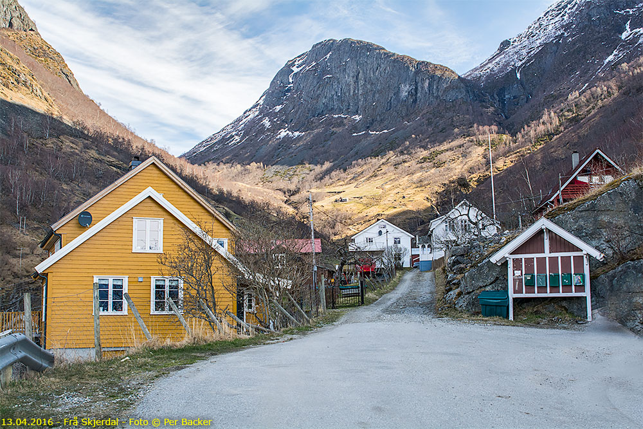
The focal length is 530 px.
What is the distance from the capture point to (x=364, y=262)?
52.4m

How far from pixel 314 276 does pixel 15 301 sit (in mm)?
21418

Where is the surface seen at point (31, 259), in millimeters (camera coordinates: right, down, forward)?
(-26551, 4126, 48656)

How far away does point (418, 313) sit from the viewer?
2567 centimetres

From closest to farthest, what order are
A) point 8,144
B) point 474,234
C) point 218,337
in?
point 218,337 → point 474,234 → point 8,144

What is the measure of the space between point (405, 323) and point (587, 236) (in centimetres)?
862

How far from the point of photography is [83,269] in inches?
861

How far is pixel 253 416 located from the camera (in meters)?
6.86

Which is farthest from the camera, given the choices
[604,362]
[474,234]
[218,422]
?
[474,234]

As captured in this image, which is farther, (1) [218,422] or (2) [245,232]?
(2) [245,232]

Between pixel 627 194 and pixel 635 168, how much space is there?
9.20 feet

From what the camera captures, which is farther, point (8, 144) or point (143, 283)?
point (8, 144)

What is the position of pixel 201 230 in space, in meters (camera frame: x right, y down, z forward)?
(-4.95, 0.66, 21.91)

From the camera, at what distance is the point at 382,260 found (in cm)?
5778

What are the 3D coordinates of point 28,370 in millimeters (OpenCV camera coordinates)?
(-5384, 2860, 9758)

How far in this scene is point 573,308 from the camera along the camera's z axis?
20469 millimetres

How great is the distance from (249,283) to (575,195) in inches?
1346

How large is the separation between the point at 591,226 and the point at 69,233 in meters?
22.9

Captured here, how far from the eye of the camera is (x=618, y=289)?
63.2ft

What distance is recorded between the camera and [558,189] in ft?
151

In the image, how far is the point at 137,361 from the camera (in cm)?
1127

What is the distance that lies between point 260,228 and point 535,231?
1062cm

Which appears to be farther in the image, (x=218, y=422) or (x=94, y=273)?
(x=94, y=273)
